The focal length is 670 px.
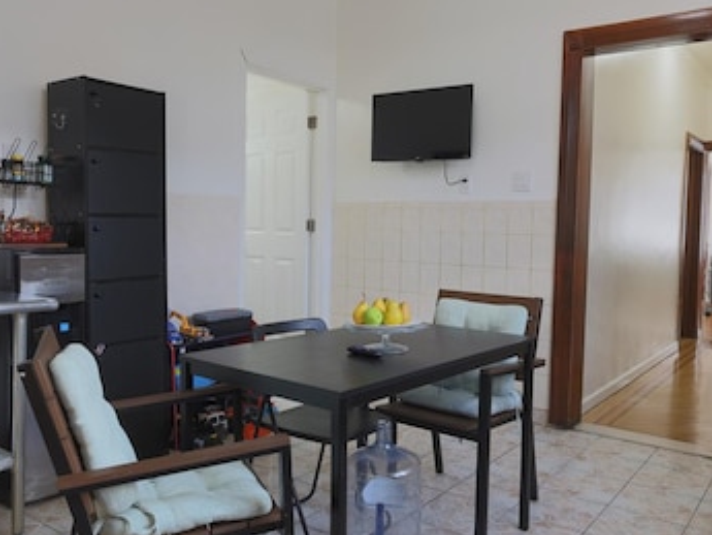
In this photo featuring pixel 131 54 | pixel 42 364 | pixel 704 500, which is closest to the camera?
pixel 42 364

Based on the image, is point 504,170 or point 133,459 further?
point 504,170

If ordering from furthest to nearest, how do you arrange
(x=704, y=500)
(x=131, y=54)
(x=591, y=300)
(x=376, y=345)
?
(x=591, y=300)
(x=131, y=54)
(x=704, y=500)
(x=376, y=345)

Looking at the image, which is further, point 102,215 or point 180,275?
point 180,275

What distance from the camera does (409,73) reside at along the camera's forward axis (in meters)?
4.46

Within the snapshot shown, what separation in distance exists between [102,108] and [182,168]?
884mm

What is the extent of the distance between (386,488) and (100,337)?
4.87 feet

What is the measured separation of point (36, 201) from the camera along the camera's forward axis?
3213mm

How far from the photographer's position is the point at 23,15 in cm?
312

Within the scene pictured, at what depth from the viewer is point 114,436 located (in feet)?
5.51

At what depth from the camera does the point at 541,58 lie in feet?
12.8

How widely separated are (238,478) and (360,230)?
2995mm

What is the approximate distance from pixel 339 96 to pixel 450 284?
5.34ft

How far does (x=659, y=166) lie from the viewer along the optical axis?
5.60 metres

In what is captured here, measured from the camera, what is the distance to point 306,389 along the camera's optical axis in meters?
1.81

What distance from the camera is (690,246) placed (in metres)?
6.99

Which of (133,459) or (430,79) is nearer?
(133,459)

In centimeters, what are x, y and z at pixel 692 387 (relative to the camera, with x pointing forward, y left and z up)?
(502, -254, -90)

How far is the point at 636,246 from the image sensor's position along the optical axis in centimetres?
514

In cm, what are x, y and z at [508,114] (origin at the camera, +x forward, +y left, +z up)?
(404, -93, 94)

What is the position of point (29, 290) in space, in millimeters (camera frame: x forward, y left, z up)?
(2682, 1292, -87)

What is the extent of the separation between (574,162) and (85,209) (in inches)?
103

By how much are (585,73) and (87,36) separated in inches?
107
